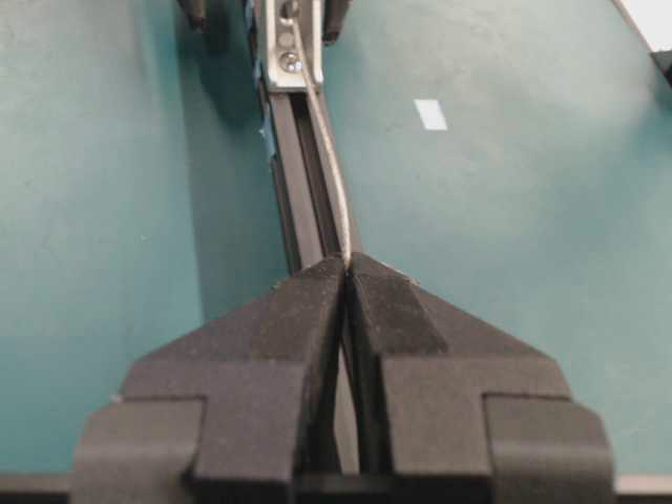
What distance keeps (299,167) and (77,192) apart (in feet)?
0.27

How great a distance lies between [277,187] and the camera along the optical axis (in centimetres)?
22.2

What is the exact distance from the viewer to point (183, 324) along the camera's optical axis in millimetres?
211

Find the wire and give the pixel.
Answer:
(340, 190)

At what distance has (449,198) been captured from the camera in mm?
264

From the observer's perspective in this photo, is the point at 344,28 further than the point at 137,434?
Yes

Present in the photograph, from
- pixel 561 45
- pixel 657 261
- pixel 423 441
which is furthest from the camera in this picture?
pixel 561 45

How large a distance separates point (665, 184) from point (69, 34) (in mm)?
262

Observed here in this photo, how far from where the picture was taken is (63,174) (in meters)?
0.24

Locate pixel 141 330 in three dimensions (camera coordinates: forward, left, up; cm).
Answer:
(13.4, 3.7, -1.7)

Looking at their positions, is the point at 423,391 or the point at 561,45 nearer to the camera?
the point at 423,391

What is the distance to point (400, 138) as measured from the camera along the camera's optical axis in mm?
278

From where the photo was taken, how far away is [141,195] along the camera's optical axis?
0.24 metres

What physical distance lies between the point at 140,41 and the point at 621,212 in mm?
214

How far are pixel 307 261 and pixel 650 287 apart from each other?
0.14 meters

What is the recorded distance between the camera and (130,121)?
25.8 centimetres

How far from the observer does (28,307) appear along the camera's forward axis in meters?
0.21

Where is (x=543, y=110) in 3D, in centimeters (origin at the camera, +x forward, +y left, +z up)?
(30.2, -9.9, 6.2)
